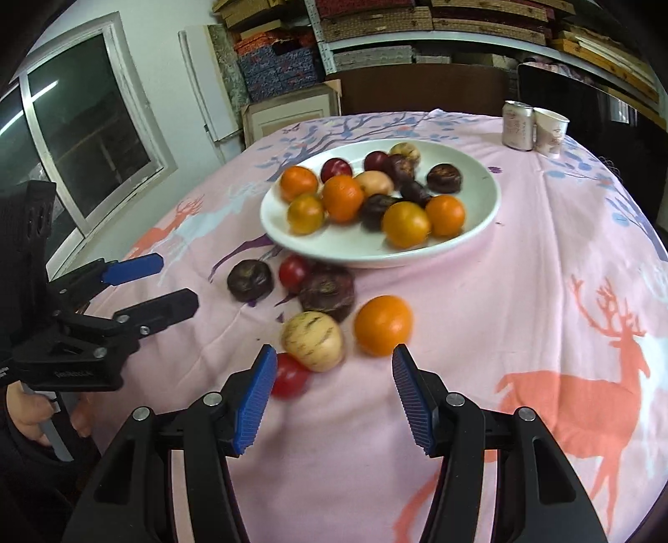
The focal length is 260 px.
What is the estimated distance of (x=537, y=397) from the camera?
0.360ft

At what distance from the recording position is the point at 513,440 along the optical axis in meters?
0.06

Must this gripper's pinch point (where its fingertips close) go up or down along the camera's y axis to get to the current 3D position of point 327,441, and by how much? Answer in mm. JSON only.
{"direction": "down", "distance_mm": 54}

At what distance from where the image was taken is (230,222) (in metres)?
0.33

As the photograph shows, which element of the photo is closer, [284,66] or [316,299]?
[316,299]

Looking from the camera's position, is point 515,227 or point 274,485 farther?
point 515,227

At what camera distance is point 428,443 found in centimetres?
6.5

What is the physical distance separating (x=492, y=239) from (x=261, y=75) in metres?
1.69

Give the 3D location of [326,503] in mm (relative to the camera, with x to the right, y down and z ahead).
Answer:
(-5, 117, 100)

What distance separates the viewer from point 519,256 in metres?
0.19

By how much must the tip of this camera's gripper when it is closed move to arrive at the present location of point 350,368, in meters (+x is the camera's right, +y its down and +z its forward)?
(0.009, 0.018, 0.031)

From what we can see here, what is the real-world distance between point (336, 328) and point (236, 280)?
0.11m

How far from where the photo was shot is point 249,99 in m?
1.32

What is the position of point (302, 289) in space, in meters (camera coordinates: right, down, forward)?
(-0.025, 0.003, 0.191)

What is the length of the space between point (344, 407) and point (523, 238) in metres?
0.22

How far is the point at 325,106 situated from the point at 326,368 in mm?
1343

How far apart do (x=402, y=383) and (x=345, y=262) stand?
10.1 centimetres

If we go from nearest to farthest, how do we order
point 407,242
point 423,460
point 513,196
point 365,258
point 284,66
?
point 423,460 → point 365,258 → point 407,242 → point 513,196 → point 284,66

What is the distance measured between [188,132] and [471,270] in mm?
1540

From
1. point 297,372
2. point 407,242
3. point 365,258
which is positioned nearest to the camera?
point 297,372

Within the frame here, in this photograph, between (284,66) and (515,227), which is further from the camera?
(284,66)

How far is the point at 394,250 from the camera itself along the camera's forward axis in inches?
8.45

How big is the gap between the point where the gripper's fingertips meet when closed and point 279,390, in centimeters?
4.7

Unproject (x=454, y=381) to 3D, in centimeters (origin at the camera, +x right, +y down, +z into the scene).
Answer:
(7.2, 5.9, 13.6)

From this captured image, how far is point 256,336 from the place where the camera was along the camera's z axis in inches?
7.67

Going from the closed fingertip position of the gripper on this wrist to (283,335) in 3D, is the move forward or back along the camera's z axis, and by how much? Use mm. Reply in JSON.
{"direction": "forward", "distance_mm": 19}

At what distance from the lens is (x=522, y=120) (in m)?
0.29
